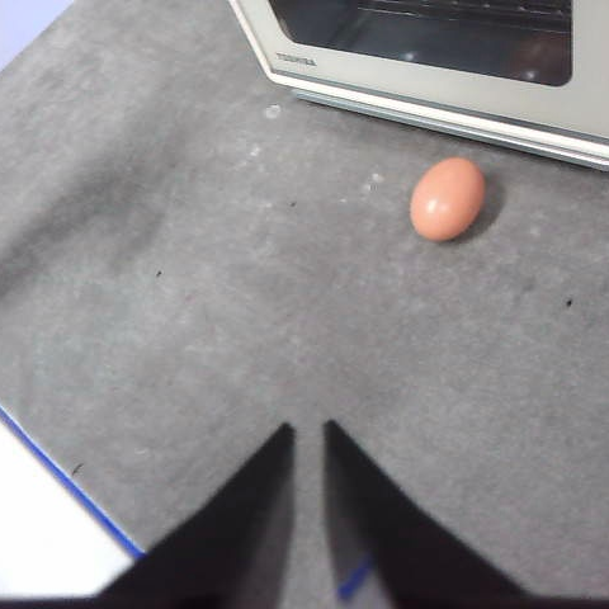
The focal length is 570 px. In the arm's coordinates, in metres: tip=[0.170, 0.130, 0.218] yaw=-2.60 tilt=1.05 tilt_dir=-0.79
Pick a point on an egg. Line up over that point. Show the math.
Egg: pixel (447, 196)
Going straight down, the gripper lands at: (464, 599)
Error right in the picture: about 0.031 m (as if seen from straight overhead; perspective puts the point's pixel left of the landing spot)
Error up in the picture: about 0.218 m
Picture right, in the arm's axes = (cos(yaw), sin(yaw)) = (cos(-2.60), sin(-2.60)) = (-0.857, -0.516)
Picture up, in the arm's axes = (-sin(yaw), cos(yaw)) = (0.516, -0.857)
Move = error right * picture right + error up * picture up = 0.031 * (-0.857, -0.516) + 0.218 * (0.516, -0.857) = (0.086, -0.203) m
Target = tip + move = (0.170, 0.130) + (0.086, -0.203) = (0.256, -0.073) m
Distance to move = sqrt(0.086^2 + (-0.203)^2) = 0.220 m
Already lined up (within 0.02 m)? 0.220 >= 0.02, so no
